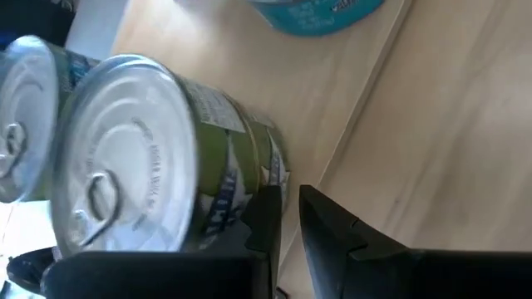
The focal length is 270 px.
Operator: What advance is still needed to bring the fingertips level with the can at <311, 17> in meters? Just the number.
Robot: 0.032
Operator: Tell me whether the silver lid at <28, 74> is left or right of the end effector.
Robot: left
Operator: Determine the axial distance between the fingertips and the silver lid at <28, 74>. I need it in meters. Just the number.
Robot: 0.041
Operator: In the wrist camera, up or down from the end effector centerline, how far is the can at <311, 17> in meters?
Robot: up by 0.070
